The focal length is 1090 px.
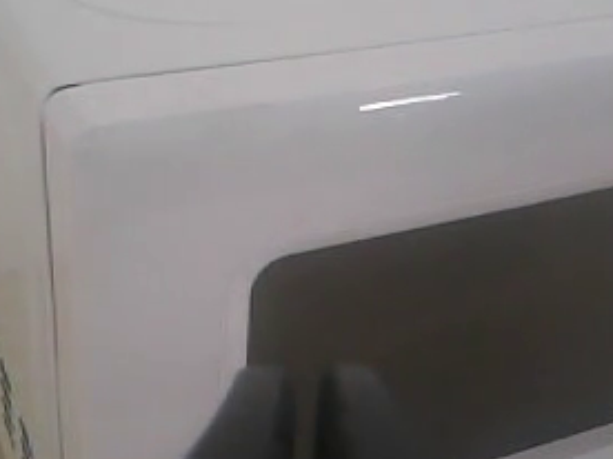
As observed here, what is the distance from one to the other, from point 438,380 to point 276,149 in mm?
130

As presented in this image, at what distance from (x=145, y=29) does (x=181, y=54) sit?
0.022 meters

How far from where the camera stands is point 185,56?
1.012ft

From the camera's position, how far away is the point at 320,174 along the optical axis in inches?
12.02

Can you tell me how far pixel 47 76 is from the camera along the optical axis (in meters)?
0.298

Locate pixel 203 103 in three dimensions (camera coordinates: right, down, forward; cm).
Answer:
(-2.7, -3.3, 28.6)

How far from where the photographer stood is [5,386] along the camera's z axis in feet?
1.524

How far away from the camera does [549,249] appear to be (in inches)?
14.49

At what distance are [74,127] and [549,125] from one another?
14.2 centimetres

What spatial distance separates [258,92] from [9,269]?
14.7cm

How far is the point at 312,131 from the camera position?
0.296 metres

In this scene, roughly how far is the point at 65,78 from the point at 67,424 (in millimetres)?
108

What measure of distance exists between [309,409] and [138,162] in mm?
186

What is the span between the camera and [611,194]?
36.3 centimetres

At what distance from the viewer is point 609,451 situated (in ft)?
1.508

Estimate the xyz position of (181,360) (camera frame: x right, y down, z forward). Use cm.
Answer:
(-3.7, 3.9, 32.5)

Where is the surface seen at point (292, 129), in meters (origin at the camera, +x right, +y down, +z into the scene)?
(-0.004, -0.027, 0.294)

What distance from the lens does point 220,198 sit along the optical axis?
297 millimetres
